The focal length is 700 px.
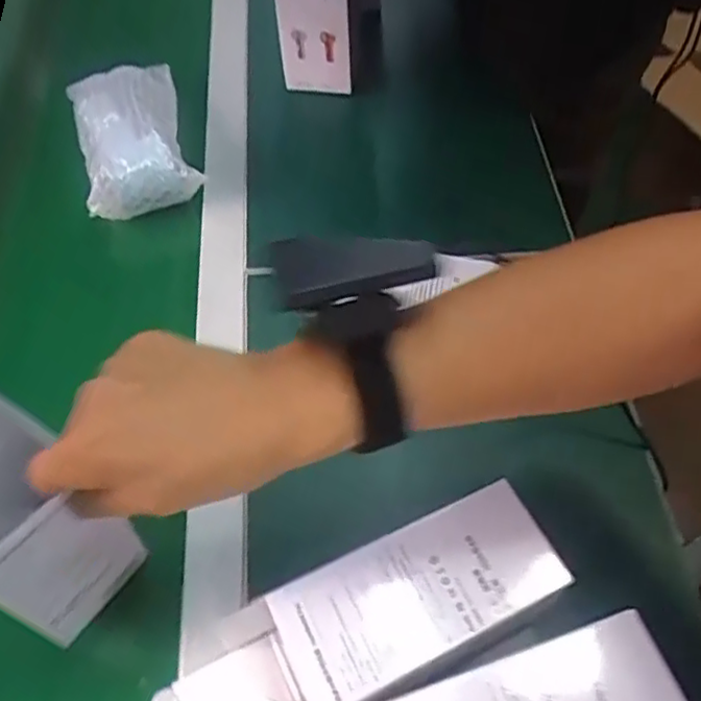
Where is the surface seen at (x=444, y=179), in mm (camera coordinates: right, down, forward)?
(115, -207, 853)

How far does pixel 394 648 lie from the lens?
1.249 ft

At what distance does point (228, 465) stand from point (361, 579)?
14.6 centimetres

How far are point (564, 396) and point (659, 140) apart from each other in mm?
879

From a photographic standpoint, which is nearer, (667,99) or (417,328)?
(417,328)

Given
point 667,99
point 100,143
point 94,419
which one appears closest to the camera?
point 94,419

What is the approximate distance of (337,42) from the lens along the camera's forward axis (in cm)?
65.0

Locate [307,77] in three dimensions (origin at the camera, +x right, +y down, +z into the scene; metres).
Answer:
(-0.042, -0.265, 0.682)

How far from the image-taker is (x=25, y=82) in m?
0.819

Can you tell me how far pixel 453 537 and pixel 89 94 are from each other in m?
0.521

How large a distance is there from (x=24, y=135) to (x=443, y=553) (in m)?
0.716

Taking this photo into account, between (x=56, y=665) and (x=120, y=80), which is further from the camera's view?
(x=120, y=80)

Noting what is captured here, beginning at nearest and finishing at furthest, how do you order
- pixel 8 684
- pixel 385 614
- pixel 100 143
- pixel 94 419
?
pixel 94 419 → pixel 385 614 → pixel 8 684 → pixel 100 143

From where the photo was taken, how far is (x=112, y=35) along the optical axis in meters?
0.779

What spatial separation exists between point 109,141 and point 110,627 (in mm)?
389

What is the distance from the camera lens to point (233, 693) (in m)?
0.428

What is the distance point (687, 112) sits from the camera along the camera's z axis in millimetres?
1033

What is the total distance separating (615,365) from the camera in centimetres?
30.6

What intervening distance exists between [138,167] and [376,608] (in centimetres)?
40.2

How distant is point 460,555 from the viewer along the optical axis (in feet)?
1.342

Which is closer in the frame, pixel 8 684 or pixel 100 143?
pixel 8 684

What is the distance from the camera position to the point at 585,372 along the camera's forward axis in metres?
0.308

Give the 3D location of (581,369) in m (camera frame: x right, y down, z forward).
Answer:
(0.100, 0.008, 0.305)
